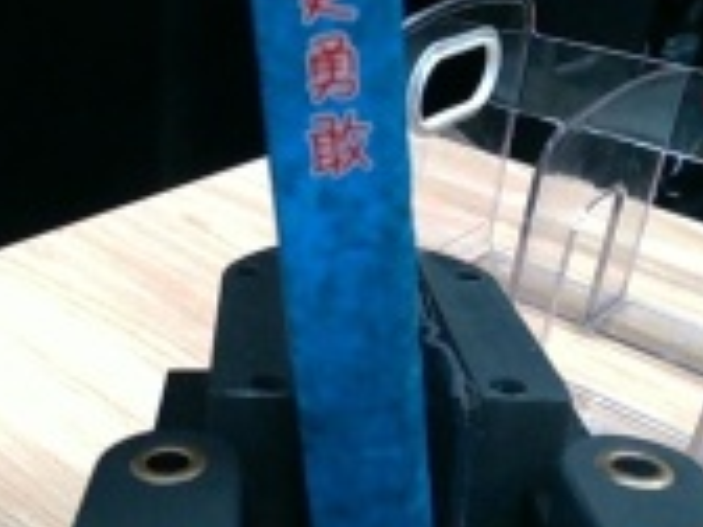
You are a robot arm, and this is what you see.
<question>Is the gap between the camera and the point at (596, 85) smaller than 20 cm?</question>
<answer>no</answer>
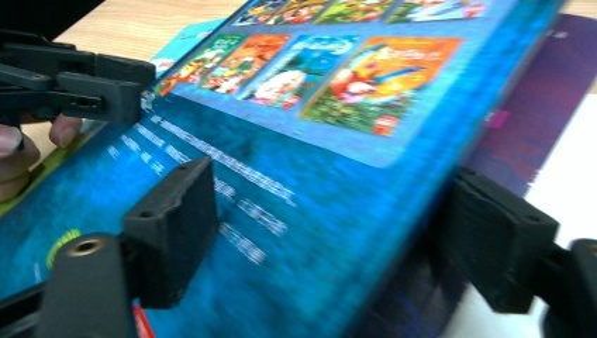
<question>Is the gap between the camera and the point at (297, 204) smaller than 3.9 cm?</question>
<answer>no</answer>
